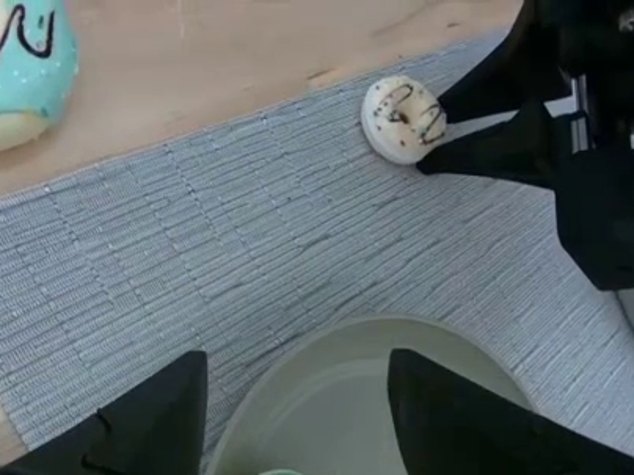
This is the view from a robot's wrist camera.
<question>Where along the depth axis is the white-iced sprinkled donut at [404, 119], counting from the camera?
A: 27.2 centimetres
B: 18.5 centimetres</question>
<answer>A: 27.2 centimetres</answer>
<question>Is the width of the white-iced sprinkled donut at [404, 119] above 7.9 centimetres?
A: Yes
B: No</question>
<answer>B: No</answer>
